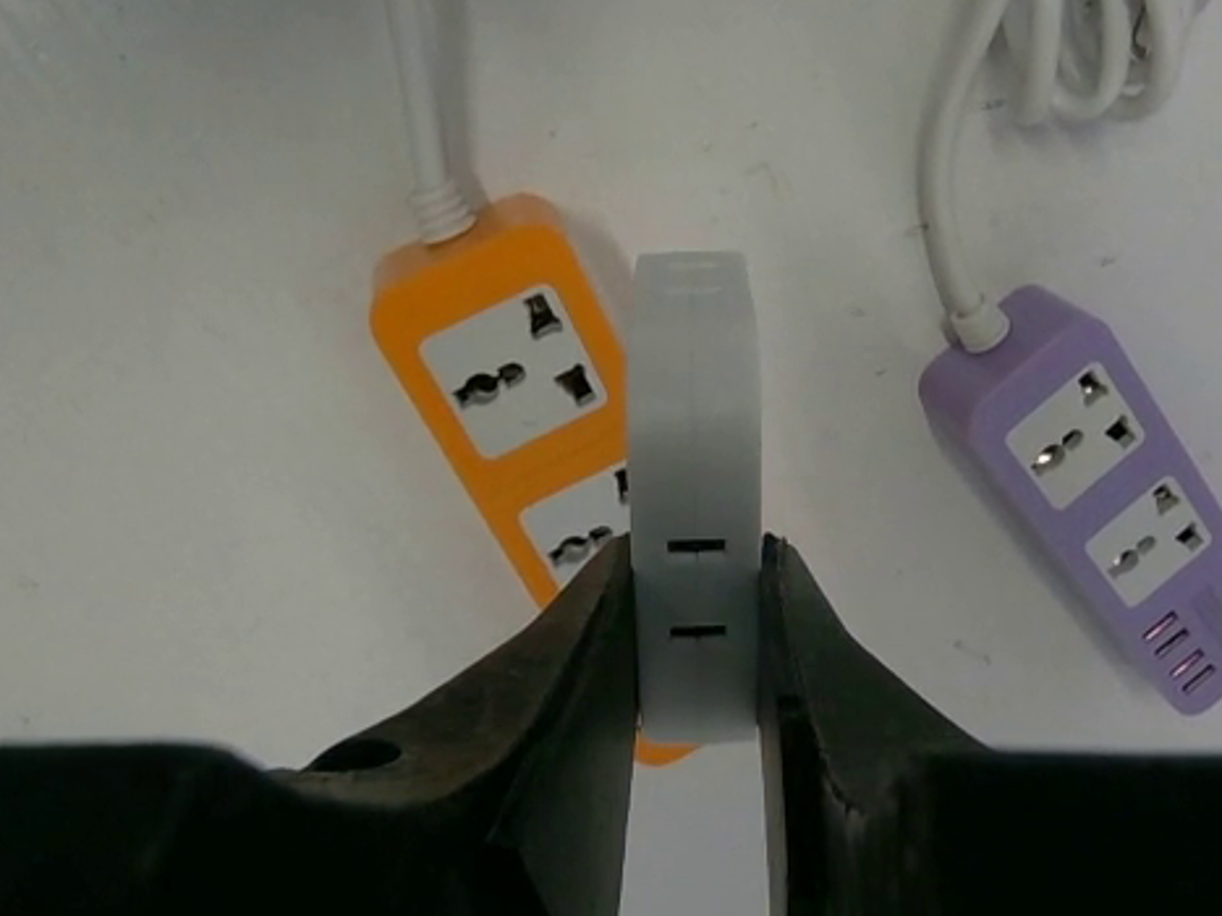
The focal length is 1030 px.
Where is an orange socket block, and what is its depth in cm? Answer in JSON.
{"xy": [490, 323], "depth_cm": 23.4}
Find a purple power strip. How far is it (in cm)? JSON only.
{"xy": [1055, 420], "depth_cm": 28.5}
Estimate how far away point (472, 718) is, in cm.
8.1
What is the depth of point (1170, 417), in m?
0.334
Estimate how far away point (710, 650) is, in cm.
9.8
